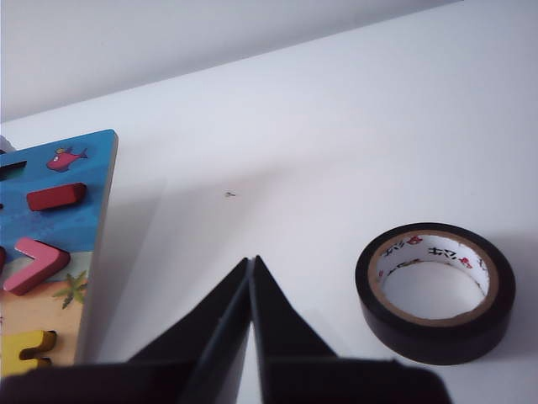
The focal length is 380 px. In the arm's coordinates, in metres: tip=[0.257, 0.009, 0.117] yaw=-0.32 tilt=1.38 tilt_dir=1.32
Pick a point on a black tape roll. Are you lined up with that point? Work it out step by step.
Black tape roll: pixel (436, 290)
Where the gripper would land if it went straight down: (285, 358)
Offset right in the image ≈ 0.072 m
Offset up in the image ≈ 0.022 m
Image right, in the arm's axes = (cos(yaw), sin(yaw)) = (cos(-0.32), sin(-0.32)) = (0.949, -0.315)
Image up, in the arm's axes = (-sin(yaw), cos(yaw)) = (0.315, 0.949)
Move = offset right * image right + offset up * image up = 0.072 * (0.949, -0.315) + 0.022 * (0.315, 0.949) = (0.075, -0.002) m
Goal = tip + move = (0.257, 0.009) + (0.075, -0.002) = (0.332, 0.007) m
Length of the move = sqrt(0.075^2 + (-0.002)^2) = 0.075 m
Lined up (within 0.02 m)? 0.075 >= 0.02, so no
